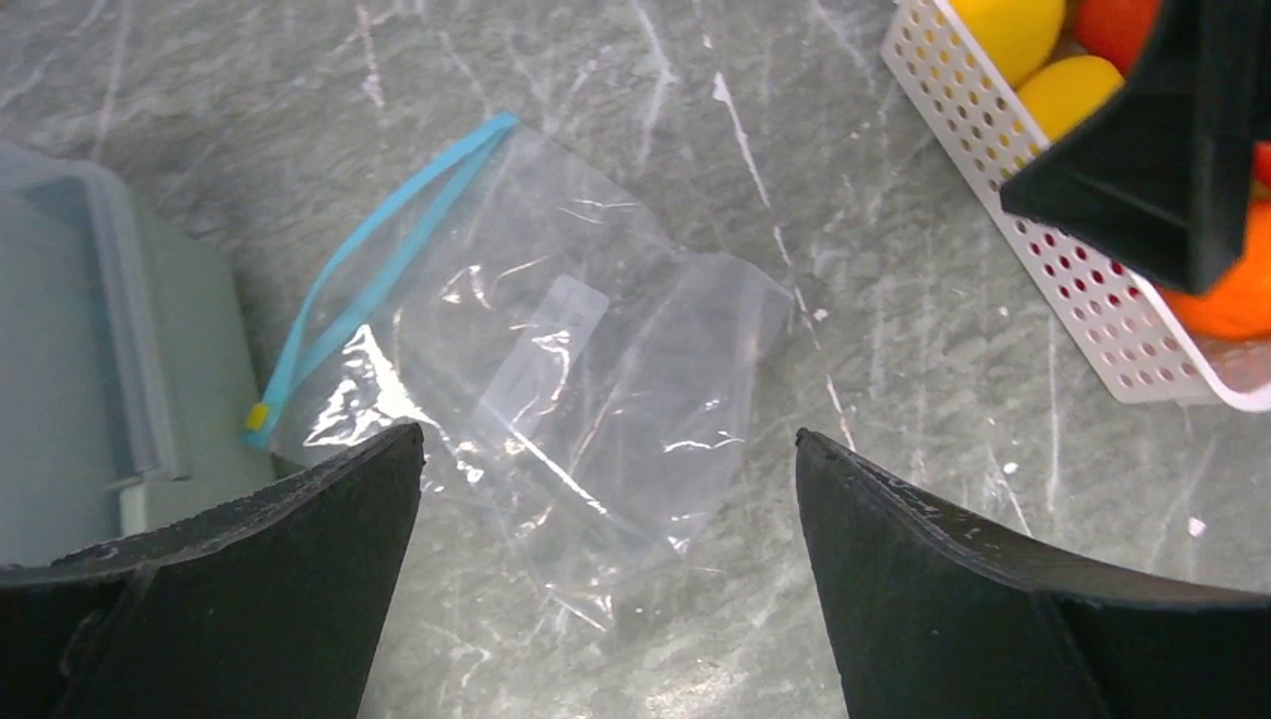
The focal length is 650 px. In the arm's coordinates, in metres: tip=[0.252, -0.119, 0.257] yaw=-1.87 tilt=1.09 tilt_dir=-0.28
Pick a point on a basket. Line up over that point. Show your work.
Basket: at (1153, 363)
Where the gripper would land: (635, 474)
Gap right in the image ≈ 0.268 m
Gap up in the image ≈ 0.057 m
Image right, in the arm's axes = (cos(yaw), sin(yaw)) = (cos(-1.87), sin(-1.87)) = (-0.295, -0.956)
Image up, in the arm's axes = (-sin(yaw), cos(yaw)) = (0.956, -0.295)
Move = gap right × image right + gap up × image up = 0.268 × (-0.295, -0.956) + 0.057 × (0.956, -0.295) = (-0.025, -0.273) m
New position = tip + move = (0.252, -0.119) + (-0.025, -0.273) = (0.227, -0.392) m
Length of the move = √((-0.025)² + (-0.273)²) = 0.274 m
Already lined up (within 0.02 m)? 0.274 ≥ 0.02, so no
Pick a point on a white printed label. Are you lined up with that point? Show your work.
White printed label: at (526, 385)
Where the gripper would land: (635, 474)
Gap right in the image ≈ -0.068 m
Gap up in the image ≈ 0.054 m
Image right, in the arm's axes = (cos(yaw), sin(yaw)) = (cos(-1.87), sin(-1.87)) = (-0.295, -0.956)
Image up, in the arm's axes = (-sin(yaw), cos(yaw)) = (0.956, -0.295)
Move = gap right × image right + gap up × image up = -0.068 × (-0.295, -0.956) + 0.054 × (0.956, -0.295) = (0.072, 0.049) m
New position = tip + move = (0.252, -0.119) + (0.072, 0.049) = (0.324, -0.070) m
Length of the move = √(0.072² + 0.049²) = 0.087 m
Lined up (within 0.02 m)? 0.087 ≥ 0.02, so no
